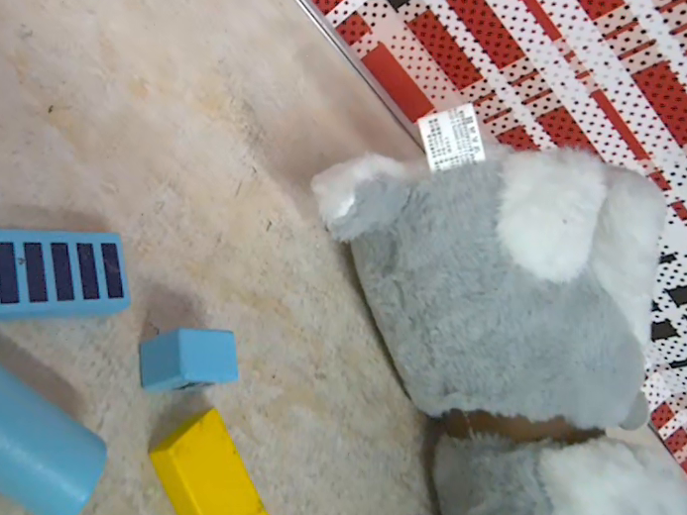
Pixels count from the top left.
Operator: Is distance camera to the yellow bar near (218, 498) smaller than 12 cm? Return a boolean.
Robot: false
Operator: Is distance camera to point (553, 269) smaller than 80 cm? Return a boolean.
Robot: true
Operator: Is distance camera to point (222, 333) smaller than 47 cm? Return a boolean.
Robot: true
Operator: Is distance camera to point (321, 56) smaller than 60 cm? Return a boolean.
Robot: true
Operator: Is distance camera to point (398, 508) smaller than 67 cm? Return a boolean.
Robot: true
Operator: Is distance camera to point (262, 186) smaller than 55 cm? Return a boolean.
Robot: true
